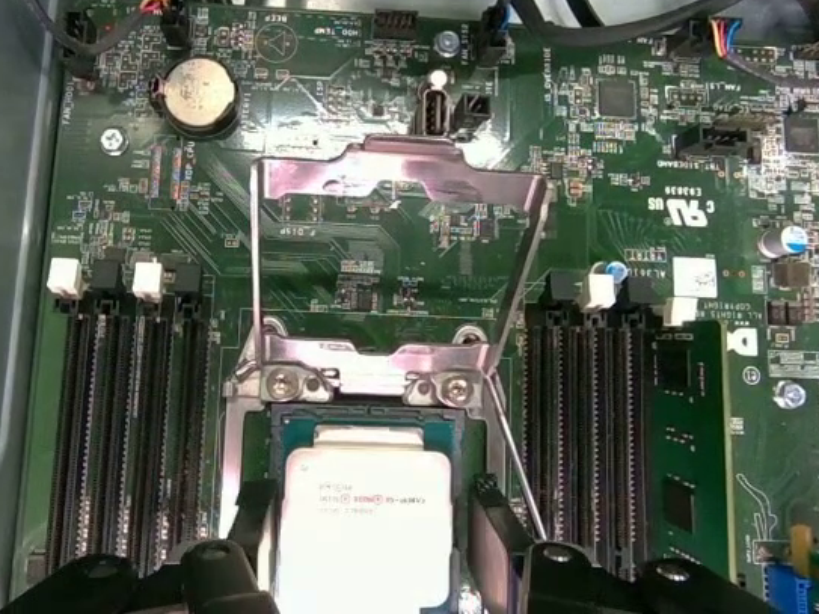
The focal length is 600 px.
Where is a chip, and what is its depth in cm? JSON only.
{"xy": [614, 92], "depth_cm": 17.8}
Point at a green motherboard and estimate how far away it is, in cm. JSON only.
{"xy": [711, 399], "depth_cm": 13.9}
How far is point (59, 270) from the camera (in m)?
0.14
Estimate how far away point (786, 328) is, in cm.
17.2
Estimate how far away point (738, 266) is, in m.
0.17
